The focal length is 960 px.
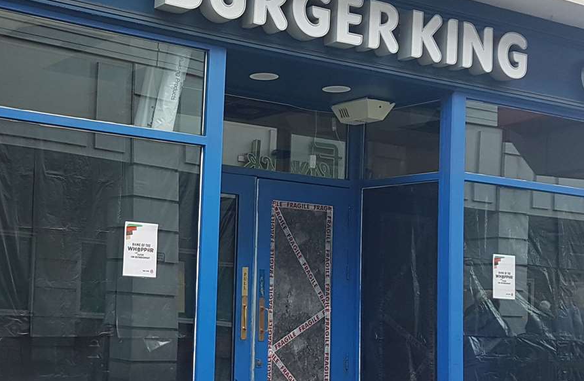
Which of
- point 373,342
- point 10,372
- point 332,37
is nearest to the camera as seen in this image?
point 10,372

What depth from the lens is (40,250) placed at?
18.8 ft

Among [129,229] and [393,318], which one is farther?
[393,318]

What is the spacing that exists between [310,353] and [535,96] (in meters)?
2.95

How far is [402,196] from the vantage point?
27.1ft

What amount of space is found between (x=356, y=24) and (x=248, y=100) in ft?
4.59

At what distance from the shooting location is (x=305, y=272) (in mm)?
8350

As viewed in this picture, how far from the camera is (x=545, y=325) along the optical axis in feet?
27.3

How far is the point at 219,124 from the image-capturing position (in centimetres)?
652

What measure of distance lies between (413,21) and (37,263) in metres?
3.47

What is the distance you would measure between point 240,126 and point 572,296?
3.28 m

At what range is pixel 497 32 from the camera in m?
8.03

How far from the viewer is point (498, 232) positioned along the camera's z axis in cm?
811

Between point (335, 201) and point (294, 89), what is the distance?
117 cm

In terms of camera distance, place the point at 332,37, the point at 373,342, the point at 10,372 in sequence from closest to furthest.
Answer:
the point at 10,372 → the point at 332,37 → the point at 373,342

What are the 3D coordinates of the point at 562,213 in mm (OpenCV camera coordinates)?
(2373, 205, 8553)

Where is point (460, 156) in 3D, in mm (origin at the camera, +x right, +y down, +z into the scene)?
(1368, -274, 7864)

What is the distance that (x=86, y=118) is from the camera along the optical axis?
19.6 ft

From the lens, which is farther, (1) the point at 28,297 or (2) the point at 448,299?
(2) the point at 448,299

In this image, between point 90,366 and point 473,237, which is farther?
point 473,237

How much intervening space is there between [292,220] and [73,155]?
9.20 ft

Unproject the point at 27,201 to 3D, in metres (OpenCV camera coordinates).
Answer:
(-1.59, 0.07, 5.71)

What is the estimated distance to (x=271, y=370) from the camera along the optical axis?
805cm
